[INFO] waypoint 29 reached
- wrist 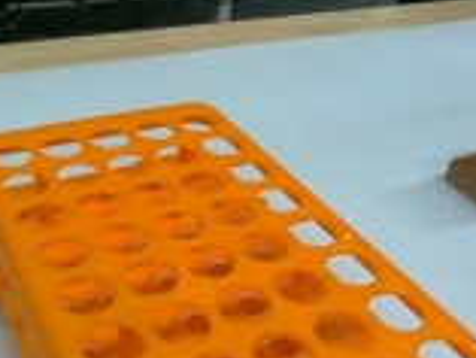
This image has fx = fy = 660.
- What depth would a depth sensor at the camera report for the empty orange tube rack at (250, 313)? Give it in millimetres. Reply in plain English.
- 221 mm.
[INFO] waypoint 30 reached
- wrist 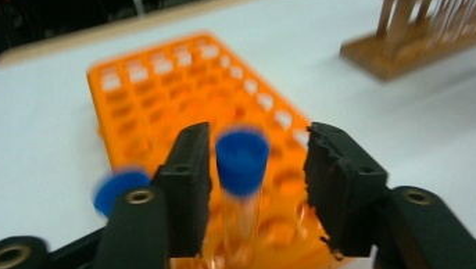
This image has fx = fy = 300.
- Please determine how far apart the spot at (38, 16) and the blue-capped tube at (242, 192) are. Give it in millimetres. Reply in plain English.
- About 2170 mm, straight-line.
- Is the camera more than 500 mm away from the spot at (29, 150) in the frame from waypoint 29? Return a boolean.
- false
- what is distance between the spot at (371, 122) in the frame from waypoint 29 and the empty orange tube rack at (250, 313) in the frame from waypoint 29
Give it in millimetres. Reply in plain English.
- Around 249 mm.
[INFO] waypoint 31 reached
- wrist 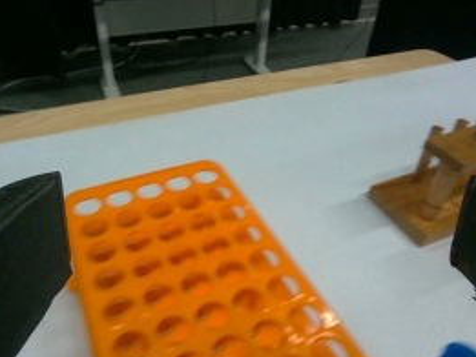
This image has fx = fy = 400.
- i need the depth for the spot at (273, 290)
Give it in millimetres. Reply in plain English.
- Its depth is about 232 mm.
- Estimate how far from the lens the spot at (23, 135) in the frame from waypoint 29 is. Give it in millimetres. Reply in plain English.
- Depth: 284 mm.
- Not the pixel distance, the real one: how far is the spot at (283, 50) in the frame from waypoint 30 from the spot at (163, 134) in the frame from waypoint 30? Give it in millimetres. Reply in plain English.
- They're about 219 mm apart.
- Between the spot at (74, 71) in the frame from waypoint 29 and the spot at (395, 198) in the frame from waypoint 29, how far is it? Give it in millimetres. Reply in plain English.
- About 234 mm apart.
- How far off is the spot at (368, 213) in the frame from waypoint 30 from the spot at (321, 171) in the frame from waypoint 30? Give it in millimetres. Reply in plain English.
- Close to 18 mm.
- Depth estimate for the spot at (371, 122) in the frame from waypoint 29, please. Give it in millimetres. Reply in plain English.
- It's 442 mm away.
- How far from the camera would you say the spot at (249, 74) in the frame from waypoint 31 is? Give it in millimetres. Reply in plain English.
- That's 2031 mm.
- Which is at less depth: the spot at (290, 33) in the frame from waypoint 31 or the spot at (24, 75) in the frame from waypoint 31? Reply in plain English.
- The nearer one is the spot at (24, 75) in the frame from waypoint 31.
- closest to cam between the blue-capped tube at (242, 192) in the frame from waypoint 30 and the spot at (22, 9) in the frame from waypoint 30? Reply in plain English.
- The blue-capped tube at (242, 192) in the frame from waypoint 30 sits closer.
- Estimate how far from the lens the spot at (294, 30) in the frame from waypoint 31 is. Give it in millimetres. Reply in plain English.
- It's roughly 2544 mm from the lens.
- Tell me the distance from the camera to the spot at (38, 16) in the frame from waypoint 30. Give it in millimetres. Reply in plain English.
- Close to 1754 mm.
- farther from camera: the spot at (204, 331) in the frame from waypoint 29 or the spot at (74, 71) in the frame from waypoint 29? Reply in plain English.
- the spot at (74, 71) in the frame from waypoint 29
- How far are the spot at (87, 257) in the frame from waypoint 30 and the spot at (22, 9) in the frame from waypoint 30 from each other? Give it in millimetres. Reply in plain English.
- The distance is about 2072 mm.
